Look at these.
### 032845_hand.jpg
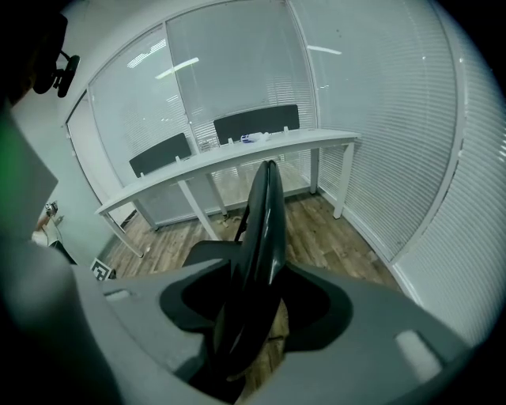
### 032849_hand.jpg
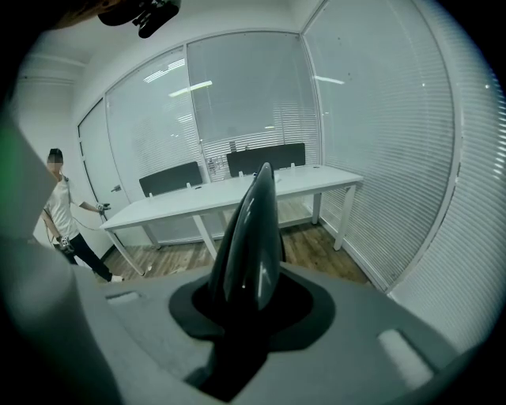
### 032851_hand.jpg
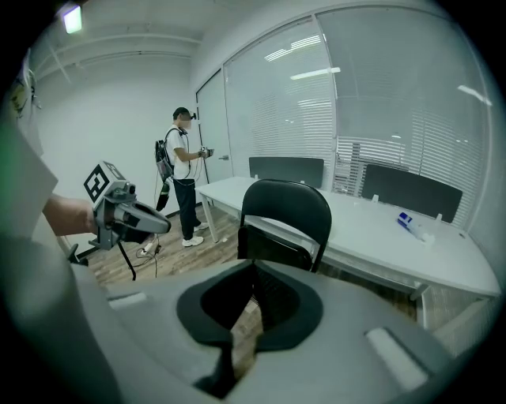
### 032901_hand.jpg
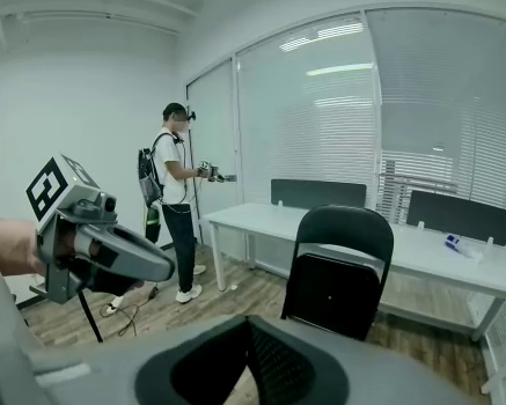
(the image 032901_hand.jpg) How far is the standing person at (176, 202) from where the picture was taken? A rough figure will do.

125 cm from the camera.

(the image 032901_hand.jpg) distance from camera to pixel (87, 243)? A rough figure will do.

Around 13 cm.

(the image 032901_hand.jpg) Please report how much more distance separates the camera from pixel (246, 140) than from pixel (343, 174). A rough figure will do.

My estimate is 52 cm.

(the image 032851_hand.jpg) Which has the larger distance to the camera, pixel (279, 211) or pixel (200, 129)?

That would be pixel (200, 129).

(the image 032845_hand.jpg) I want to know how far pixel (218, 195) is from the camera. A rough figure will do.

The camera is 134 cm from pixel (218, 195).

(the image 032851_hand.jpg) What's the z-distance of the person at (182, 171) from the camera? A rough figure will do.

Approximately 120 cm.

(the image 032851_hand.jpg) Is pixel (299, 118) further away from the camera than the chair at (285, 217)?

Yes.

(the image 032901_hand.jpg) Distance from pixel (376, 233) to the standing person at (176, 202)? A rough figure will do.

It comes to 126 cm.

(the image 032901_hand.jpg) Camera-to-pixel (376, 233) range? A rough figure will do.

It's roughly 63 cm from the lens.

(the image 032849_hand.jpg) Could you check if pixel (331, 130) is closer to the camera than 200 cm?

Yes.

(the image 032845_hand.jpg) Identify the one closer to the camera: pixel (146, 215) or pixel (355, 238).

Pixel (355, 238) is closer.

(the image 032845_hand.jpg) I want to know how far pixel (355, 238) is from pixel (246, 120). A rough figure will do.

Around 138 cm, point to point.

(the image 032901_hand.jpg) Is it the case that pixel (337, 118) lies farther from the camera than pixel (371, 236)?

Yes.

